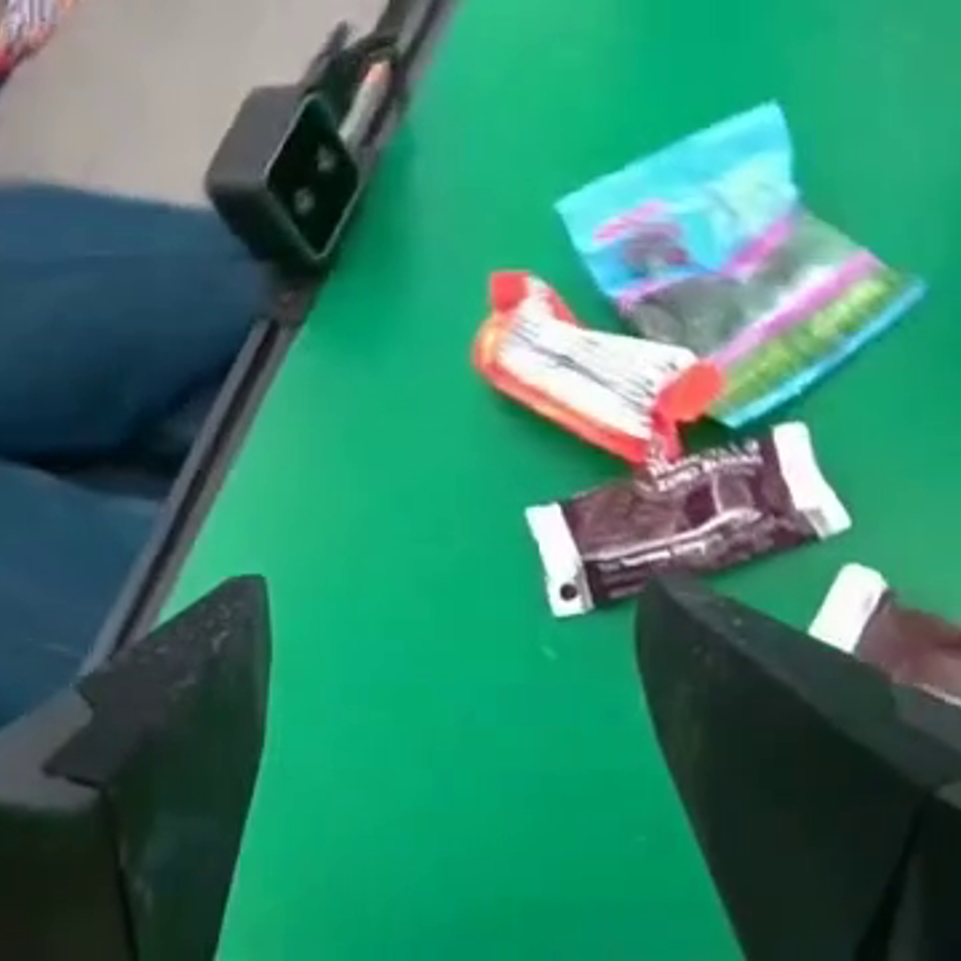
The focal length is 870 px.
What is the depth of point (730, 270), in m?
0.254
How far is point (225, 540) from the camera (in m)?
0.291
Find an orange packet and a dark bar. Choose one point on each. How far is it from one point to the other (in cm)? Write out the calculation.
Orange packet: at (583, 377), depth ≈ 24.4 cm
Dark bar: at (690, 521), depth ≈ 22.6 cm
Gap in the image plane ≈ 4.6 cm
Depth gap = 24.4 - 22.6 = 1.8 cm
Distance = sqrt(gap in the image plane^2 + depth gap^2) = sqrt(4.6^2 + 1.8^2) = 4.9 cm
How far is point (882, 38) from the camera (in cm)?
27.7
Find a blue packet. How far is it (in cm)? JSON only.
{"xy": [730, 244], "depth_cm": 25.5}
